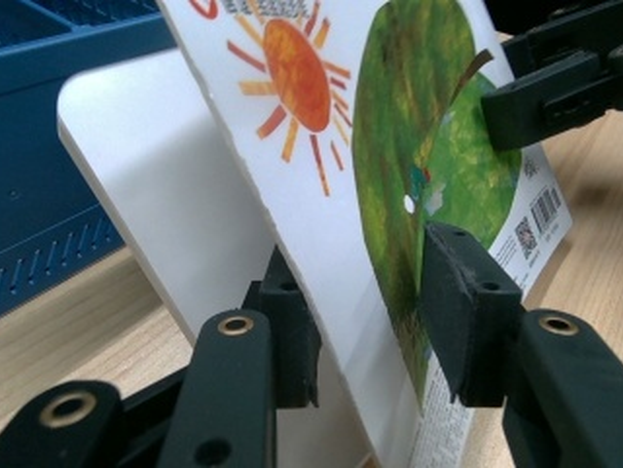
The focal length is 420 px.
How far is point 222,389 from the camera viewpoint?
0.181 feet

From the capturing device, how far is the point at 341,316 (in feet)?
0.255

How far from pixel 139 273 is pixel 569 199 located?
0.232 metres

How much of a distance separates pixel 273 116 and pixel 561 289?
17.2cm

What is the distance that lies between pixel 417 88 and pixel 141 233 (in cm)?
9.2

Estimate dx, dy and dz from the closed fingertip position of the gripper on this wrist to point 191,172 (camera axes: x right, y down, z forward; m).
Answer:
(-0.049, -0.025, 0.012)

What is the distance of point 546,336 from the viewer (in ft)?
0.199

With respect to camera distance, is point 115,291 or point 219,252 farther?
point 115,291

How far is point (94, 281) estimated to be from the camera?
0.591 feet

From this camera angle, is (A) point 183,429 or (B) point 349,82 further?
(B) point 349,82

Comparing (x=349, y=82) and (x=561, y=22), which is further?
(x=561, y=22)

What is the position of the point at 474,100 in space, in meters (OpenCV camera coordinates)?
(0.063, -0.051, 0.160)

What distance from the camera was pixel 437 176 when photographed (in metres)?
0.135

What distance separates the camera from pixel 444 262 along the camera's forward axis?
0.081m

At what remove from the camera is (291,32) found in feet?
0.303

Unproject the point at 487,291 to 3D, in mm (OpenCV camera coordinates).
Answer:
(29, 9, 67)

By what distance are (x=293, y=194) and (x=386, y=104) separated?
5.7cm

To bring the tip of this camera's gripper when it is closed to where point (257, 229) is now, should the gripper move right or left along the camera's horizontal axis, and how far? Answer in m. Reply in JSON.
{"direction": "left", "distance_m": 0.030}

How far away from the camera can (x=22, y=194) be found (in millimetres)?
149

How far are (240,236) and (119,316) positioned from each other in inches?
3.22

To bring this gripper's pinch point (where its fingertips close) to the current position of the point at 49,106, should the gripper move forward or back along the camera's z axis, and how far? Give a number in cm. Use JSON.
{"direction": "forward", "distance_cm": 2.9}

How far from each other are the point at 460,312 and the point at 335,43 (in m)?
0.071

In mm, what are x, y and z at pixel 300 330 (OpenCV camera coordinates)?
(-2, 17, 76)

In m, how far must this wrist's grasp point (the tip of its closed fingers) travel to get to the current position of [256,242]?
0.032

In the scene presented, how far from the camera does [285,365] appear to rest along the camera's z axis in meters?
0.078

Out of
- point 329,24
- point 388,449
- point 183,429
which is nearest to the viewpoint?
point 183,429

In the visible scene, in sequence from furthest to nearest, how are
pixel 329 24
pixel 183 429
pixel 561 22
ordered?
1. pixel 561 22
2. pixel 329 24
3. pixel 183 429
